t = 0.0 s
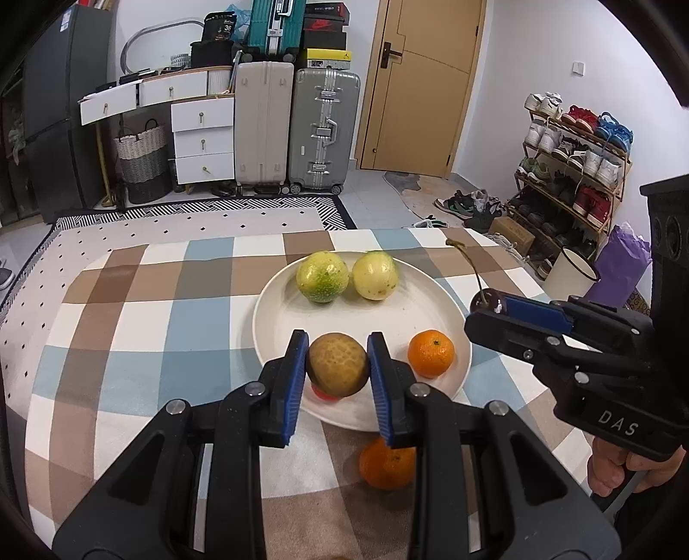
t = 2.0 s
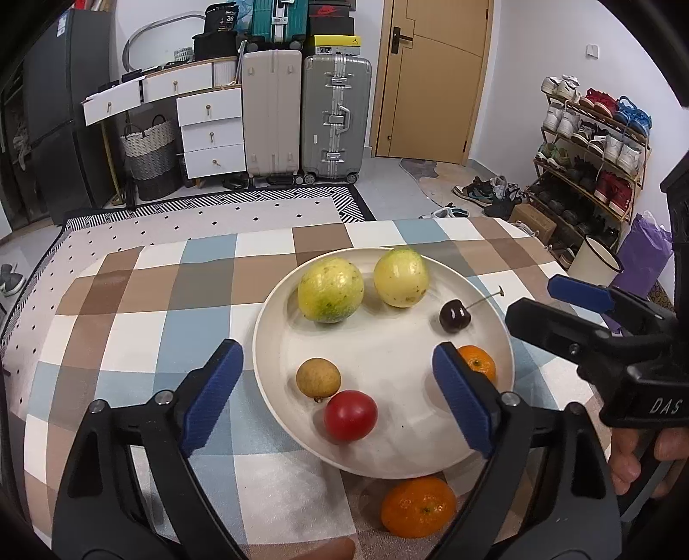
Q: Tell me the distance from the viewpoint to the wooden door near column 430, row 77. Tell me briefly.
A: Maybe 207.8 cm.
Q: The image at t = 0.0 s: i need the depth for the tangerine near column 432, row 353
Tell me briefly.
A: 25.4 cm from the camera.
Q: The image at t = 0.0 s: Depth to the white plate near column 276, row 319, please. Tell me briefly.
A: About 30.6 cm.
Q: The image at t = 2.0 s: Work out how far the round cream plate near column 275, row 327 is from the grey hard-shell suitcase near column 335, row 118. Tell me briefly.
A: 171.2 cm or so.
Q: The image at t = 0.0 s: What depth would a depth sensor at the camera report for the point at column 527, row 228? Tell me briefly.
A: It's about 163.0 cm away.
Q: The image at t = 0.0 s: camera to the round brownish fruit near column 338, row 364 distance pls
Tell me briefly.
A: It's 11.3 cm away.
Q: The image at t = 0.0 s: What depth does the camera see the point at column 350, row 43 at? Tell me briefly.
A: Estimated at 182.0 cm.
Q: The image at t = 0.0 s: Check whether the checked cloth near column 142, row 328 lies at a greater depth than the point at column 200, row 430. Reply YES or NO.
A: YES.
